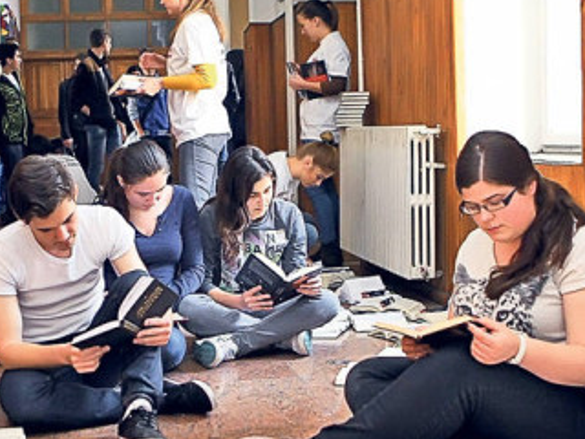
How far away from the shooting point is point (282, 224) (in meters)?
4.96

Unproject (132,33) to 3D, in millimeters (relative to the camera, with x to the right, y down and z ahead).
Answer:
(-1890, -2192, 15312)

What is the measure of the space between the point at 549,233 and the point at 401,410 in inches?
20.2

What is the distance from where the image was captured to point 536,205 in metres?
2.92

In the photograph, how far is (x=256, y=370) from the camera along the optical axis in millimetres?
4521

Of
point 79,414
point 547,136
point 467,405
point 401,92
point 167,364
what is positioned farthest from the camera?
point 401,92

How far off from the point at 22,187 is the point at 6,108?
21.6 feet

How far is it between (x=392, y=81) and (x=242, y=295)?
2.36m

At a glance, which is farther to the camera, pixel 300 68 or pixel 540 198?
pixel 300 68

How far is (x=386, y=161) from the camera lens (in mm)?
6333

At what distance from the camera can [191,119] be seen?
569 centimetres

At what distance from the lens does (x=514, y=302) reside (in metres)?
2.92

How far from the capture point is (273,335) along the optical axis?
4.75m

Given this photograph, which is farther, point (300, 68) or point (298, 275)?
point (300, 68)

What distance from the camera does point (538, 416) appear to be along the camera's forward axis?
2817 mm

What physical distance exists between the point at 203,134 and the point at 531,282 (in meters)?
3.02

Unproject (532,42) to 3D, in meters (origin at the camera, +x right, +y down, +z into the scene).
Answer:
(1.00, -0.73, 5.47)

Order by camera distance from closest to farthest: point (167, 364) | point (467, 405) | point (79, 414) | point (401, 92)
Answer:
point (467, 405) → point (79, 414) → point (167, 364) → point (401, 92)

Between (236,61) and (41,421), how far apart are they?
839 cm

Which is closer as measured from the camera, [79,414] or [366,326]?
[79,414]

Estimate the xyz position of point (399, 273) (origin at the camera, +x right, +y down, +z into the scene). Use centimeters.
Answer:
(51, 26, 618)

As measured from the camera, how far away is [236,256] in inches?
193

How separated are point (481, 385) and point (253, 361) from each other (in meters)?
2.02
